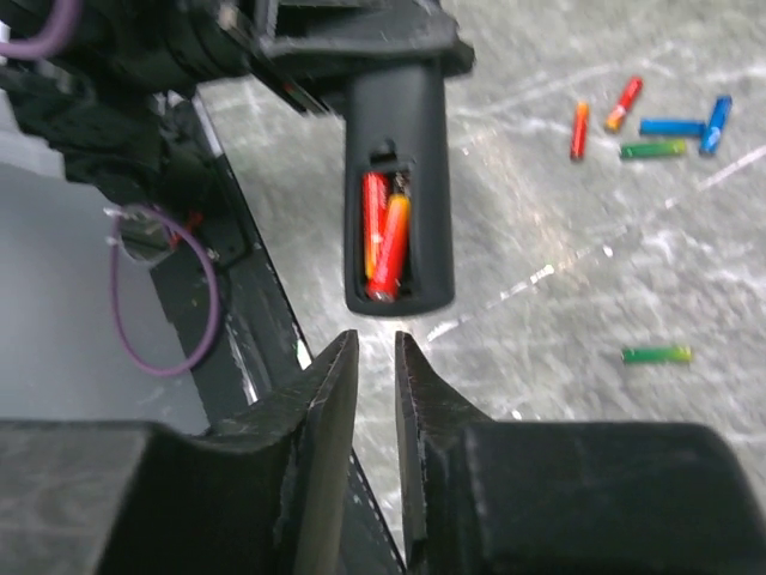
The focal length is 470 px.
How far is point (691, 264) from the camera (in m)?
0.34
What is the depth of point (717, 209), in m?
0.34
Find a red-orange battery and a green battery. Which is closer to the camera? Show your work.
Red-orange battery: pixel (384, 284), depth ≈ 18.0 cm
Green battery: pixel (663, 149), depth ≈ 34.9 cm
Comparison: 18.0 < 34.9
Closer: red-orange battery
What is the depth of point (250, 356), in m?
0.44
